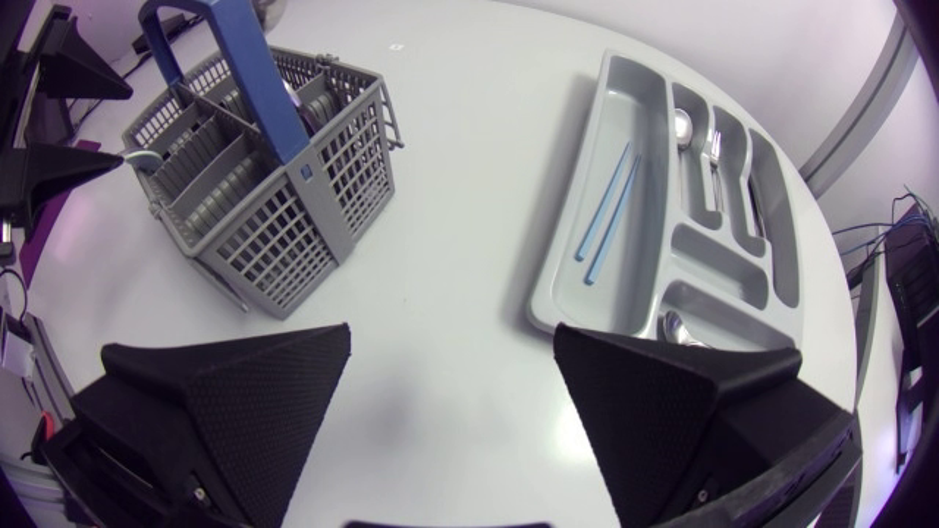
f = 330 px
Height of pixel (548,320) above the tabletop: 3.2cm
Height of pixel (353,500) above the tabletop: 0.0cm
